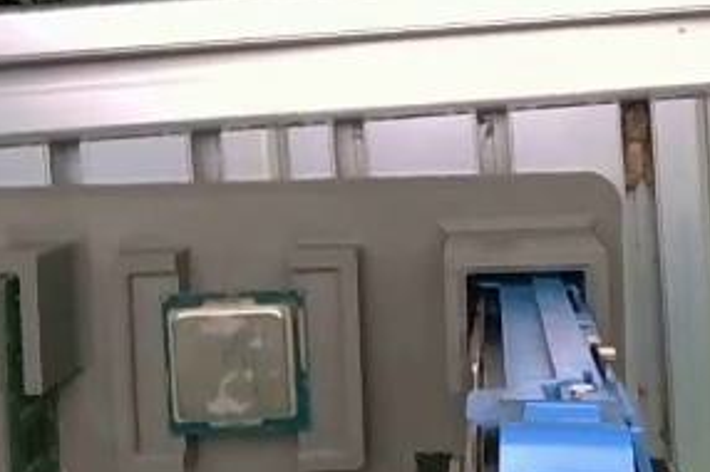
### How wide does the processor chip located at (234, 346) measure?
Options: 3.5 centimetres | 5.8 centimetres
3.5 centimetres

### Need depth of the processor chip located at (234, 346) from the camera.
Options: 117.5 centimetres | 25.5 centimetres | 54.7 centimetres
25.5 centimetres

